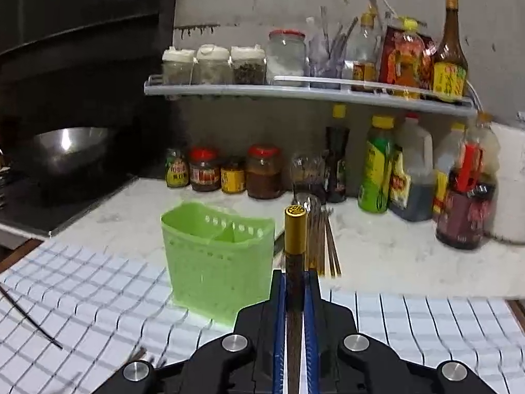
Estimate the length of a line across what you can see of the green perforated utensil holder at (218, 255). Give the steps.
Real span ≈ 15.0 cm
Edge pixels: (211, 317), (218, 210)
Span in pixels = √((218 − 211)² + (317 − 210)²) = 107 px
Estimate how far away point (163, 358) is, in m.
0.328
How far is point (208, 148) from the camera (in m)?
0.831
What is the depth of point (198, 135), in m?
0.856
